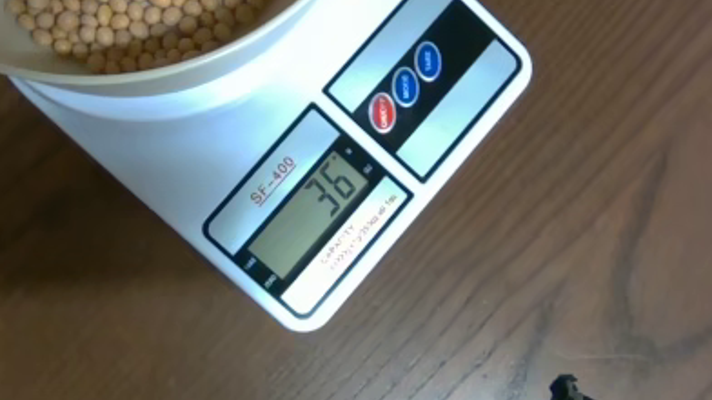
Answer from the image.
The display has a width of 19 millimeters.
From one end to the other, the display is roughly 53 millimeters.
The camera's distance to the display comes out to 238 millimeters.
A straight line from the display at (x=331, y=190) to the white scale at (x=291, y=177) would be 17 millimeters long.
